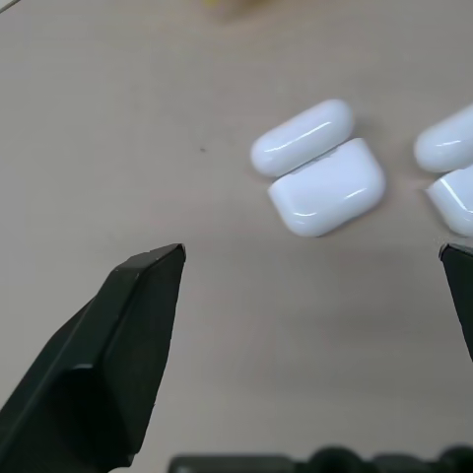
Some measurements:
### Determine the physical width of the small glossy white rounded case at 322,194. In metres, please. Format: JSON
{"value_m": 0.030}

